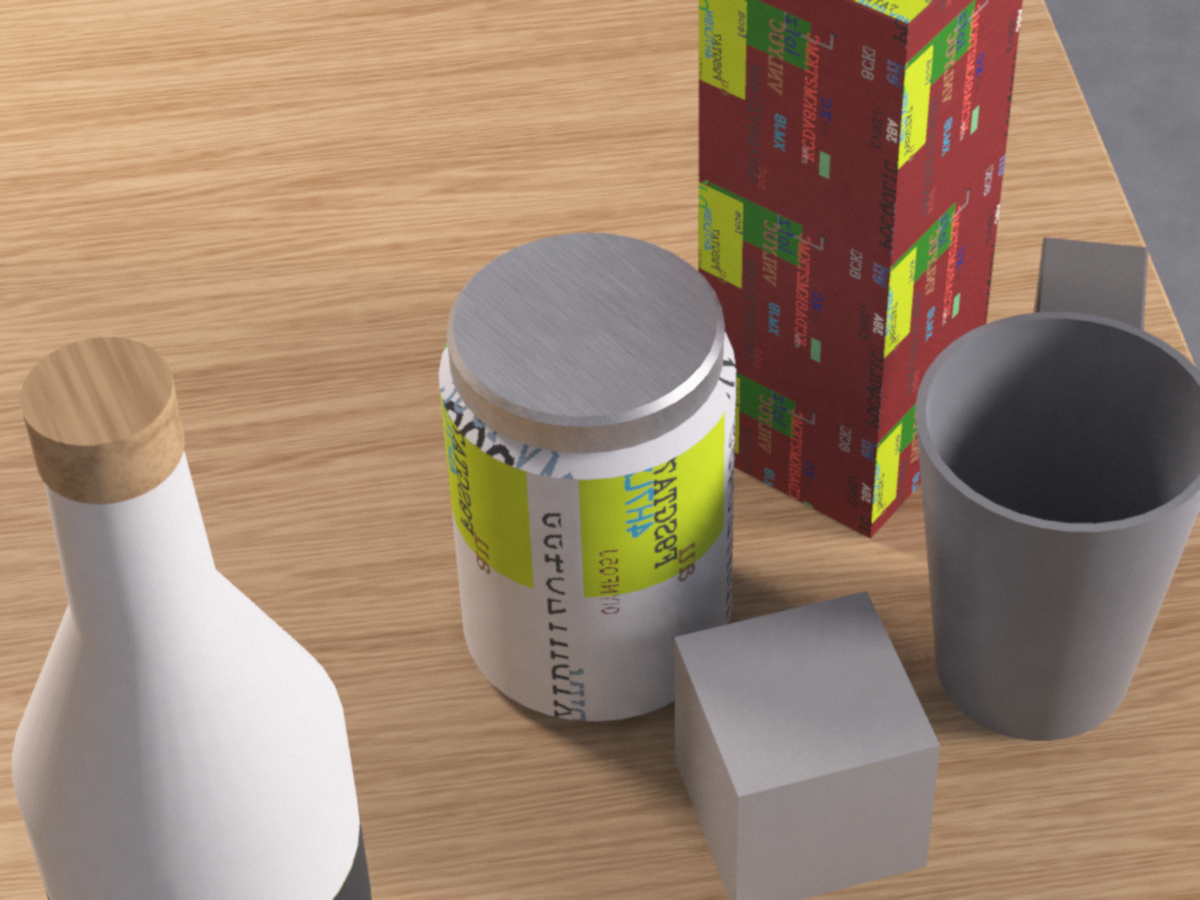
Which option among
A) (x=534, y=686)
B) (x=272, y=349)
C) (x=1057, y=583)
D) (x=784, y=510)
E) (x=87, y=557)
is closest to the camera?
(x=87, y=557)

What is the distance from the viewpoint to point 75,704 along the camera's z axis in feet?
1.867

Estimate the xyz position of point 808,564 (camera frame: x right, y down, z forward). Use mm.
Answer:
(69, 38, 883)

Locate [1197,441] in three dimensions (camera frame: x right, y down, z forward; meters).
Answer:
(0.176, -0.002, 0.780)

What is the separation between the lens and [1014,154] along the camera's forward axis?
1.023 metres

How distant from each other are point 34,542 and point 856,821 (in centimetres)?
30.5

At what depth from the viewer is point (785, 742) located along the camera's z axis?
75.8 cm

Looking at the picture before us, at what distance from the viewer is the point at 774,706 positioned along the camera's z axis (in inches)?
30.18

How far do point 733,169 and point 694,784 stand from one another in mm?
189

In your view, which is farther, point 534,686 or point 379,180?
point 379,180

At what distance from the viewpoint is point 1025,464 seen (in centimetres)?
83.4

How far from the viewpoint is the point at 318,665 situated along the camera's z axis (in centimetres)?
61.6

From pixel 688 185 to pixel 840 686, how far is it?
0.983 ft

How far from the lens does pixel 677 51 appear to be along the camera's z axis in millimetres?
1071

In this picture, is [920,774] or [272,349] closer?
[920,774]

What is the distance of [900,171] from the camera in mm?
772

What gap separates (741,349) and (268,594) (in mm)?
176
